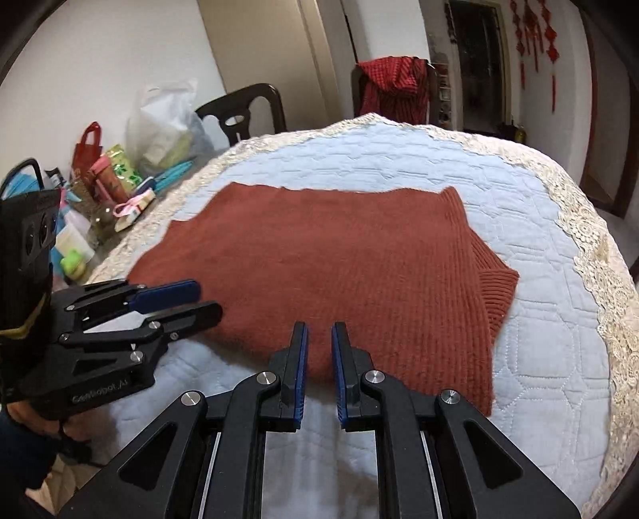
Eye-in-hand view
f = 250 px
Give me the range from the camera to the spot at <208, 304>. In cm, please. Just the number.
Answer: 13.6
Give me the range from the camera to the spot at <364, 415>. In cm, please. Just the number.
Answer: 6.4
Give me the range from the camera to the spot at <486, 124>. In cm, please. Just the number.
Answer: 232.8
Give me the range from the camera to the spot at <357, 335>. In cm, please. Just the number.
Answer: 13.6
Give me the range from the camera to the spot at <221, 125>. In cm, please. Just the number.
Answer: 77.0
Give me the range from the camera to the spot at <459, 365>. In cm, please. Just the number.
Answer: 10.6
